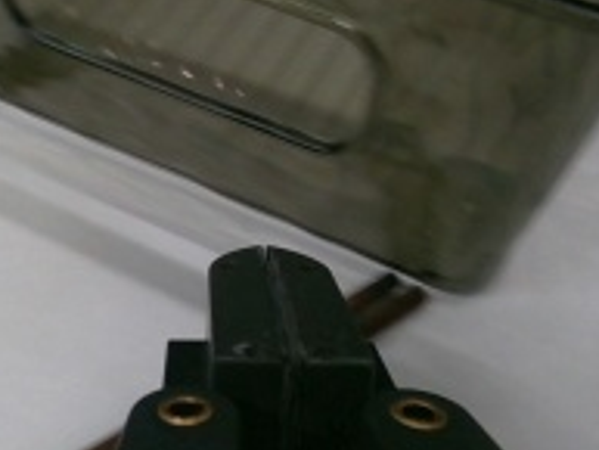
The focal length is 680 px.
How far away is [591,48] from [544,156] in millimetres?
22

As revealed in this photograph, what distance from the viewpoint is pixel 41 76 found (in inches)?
6.24

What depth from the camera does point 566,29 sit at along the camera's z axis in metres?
0.098

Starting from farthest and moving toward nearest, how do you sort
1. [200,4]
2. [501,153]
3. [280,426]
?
[200,4]
[501,153]
[280,426]

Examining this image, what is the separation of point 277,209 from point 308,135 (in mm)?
29

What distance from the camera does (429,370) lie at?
145mm

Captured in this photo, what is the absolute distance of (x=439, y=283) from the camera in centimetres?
15.4

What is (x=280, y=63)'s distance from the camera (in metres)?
0.191

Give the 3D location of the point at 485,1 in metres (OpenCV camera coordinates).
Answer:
(0.025, -0.031, 0.099)

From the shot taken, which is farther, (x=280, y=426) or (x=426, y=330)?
(x=426, y=330)

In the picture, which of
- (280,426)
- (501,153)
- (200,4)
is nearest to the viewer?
(280,426)

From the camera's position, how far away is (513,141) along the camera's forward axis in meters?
0.115

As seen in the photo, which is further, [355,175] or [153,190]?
[153,190]

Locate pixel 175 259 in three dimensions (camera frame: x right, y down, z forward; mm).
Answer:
(-29, 8, 154)

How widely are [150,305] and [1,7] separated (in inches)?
2.96

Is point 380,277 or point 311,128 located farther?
point 380,277

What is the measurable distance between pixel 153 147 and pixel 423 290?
0.234 ft

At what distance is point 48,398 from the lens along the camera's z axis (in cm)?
13.3

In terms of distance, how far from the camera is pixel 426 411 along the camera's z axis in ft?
0.234

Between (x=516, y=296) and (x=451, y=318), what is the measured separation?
1.6cm

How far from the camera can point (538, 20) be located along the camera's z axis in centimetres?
9.8

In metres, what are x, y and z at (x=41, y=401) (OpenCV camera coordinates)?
(-0.053, 0.037, 0.133)
